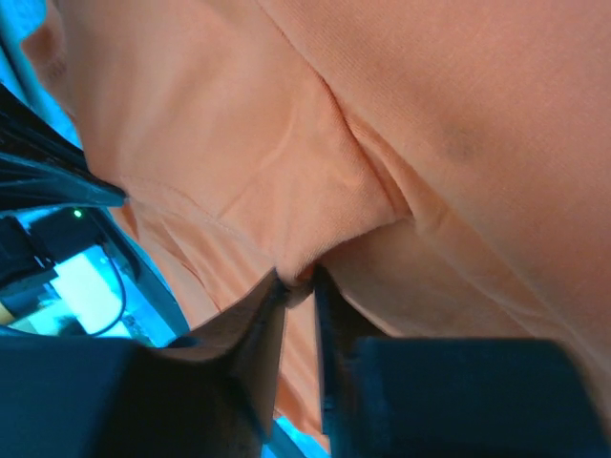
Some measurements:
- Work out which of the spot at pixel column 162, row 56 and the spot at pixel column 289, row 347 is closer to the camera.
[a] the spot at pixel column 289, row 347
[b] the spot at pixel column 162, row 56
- [b] the spot at pixel column 162, row 56
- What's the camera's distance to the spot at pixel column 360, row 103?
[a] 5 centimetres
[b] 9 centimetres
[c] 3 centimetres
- [b] 9 centimetres
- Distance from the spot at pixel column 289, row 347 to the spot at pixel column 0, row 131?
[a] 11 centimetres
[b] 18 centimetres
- [b] 18 centimetres
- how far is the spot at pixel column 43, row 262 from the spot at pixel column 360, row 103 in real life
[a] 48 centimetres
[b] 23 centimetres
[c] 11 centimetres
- [a] 48 centimetres
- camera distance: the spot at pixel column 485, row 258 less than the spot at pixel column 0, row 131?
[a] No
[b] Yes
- [b] Yes
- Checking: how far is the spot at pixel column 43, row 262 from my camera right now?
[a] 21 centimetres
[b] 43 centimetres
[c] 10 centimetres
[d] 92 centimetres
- [b] 43 centimetres
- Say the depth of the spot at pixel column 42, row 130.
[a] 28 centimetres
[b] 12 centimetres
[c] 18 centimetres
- [c] 18 centimetres
